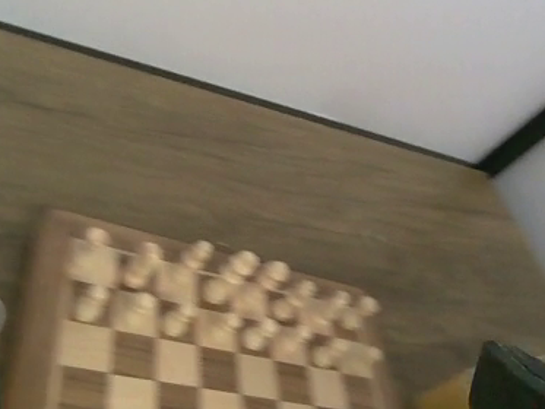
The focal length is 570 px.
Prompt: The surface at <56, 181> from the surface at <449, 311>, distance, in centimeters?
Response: 42.3 centimeters

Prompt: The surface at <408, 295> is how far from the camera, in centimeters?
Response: 60.3 centimeters

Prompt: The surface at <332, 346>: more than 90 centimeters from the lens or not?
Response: no

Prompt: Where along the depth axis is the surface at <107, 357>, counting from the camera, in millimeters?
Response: 351 millimeters

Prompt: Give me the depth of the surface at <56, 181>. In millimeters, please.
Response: 439 millimeters

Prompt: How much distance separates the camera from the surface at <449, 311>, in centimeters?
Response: 62.6 centimeters

